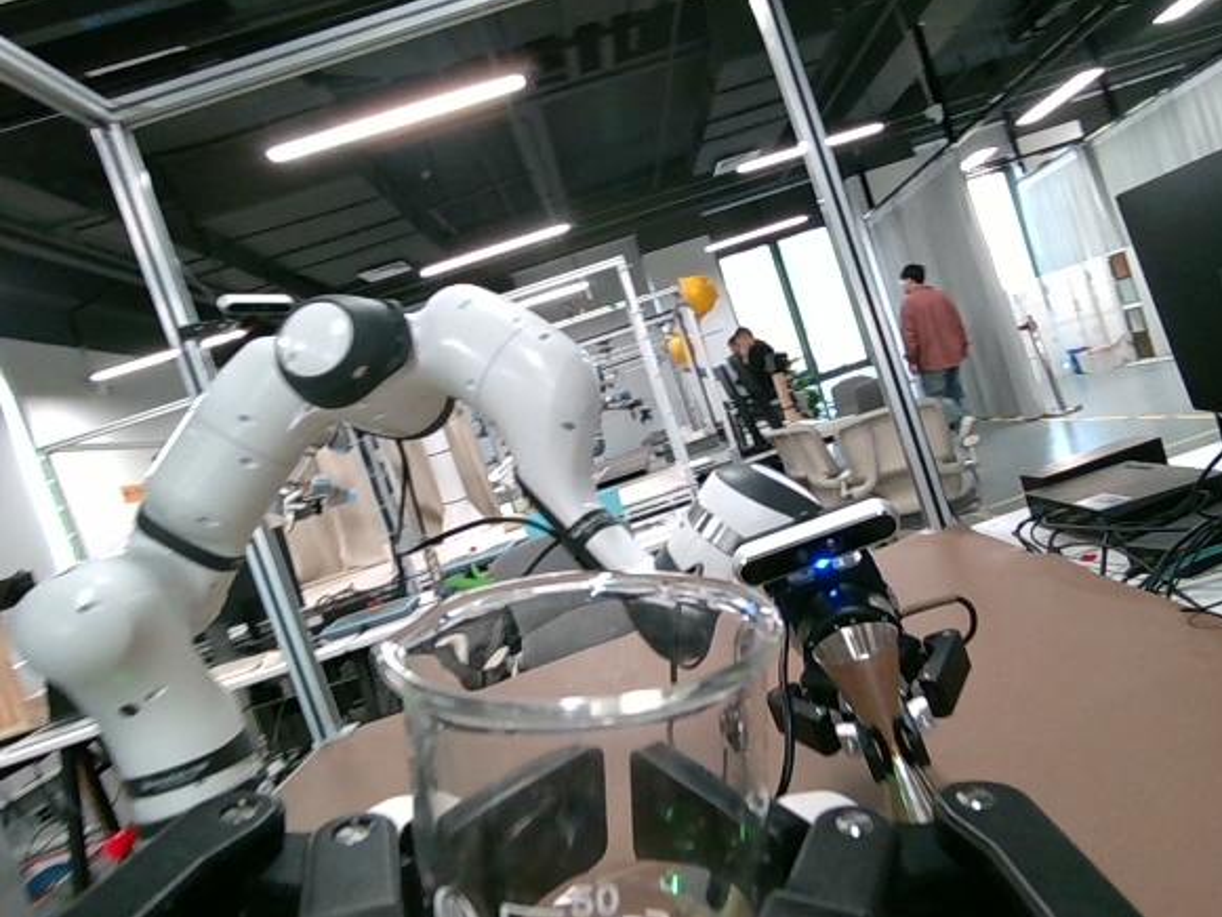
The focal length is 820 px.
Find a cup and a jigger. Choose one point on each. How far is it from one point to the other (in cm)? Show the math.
Cup: at (592, 728), depth ~ 8.9 cm
Jigger: at (857, 655), depth ~ 50.6 cm
Offset across the image ~ 15.5 cm
Depth offset = 50.6 - 8.9 = 41.7 cm
Straight-line distance = sqrt(offset across the image**2 + depth offset**2) = sqrt(15.5**2 + 41.7**2) = 44.5 cm
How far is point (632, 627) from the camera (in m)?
0.127
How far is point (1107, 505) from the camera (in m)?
1.132
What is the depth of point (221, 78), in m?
1.370
